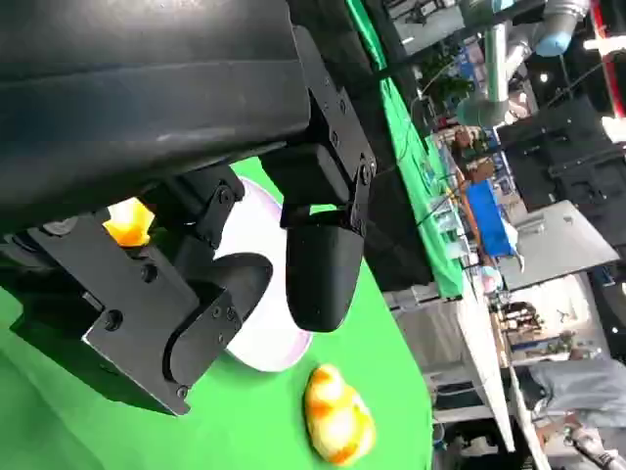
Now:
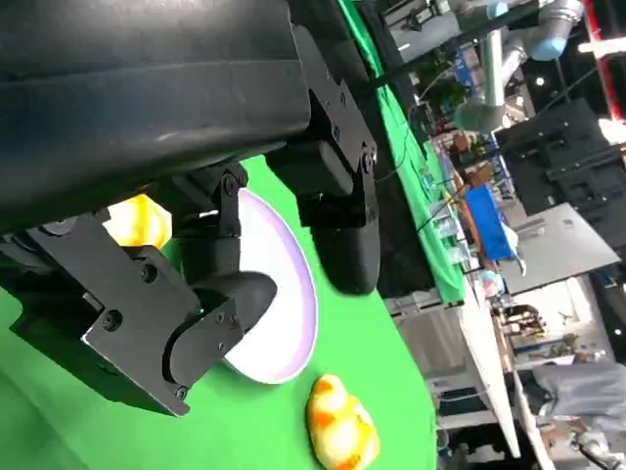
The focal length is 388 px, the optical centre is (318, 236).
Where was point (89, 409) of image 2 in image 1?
[88, 392]
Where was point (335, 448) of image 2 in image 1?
[332, 437]
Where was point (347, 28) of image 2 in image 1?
[351, 20]
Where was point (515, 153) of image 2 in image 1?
[517, 149]
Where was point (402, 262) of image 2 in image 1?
[401, 256]
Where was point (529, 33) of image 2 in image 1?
[534, 28]
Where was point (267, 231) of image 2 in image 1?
[267, 221]
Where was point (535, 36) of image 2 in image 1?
[540, 31]
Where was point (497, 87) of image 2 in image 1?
[500, 82]
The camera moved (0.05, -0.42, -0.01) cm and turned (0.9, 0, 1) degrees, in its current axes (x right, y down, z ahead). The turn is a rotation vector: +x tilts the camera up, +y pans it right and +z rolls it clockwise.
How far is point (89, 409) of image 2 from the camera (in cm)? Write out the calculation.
Same point in image 1: (88, 392)
Lens distortion: small
Without the rotation = (88, 392) rotated by (-0.9, 0, -1) degrees = (89, 403)
Disparity in y = 403 − 409 = -6 px, too small to triangulate
Estimated depth ≈ 22.3 cm
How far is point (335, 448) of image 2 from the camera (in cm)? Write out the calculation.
Same point in image 1: (332, 437)
Lens distortion: small
Without the rotation = (332, 437) rotated by (-0.9, 0, -1) degrees = (336, 445)
Disparity in y = 445 − 448 = -3 px, too small to triangulate
Estimated depth ≈ 38.2 cm
